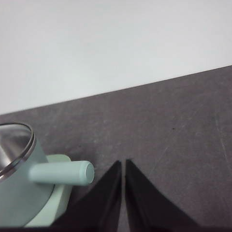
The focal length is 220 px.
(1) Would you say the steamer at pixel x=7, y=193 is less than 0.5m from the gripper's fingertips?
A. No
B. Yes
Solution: B
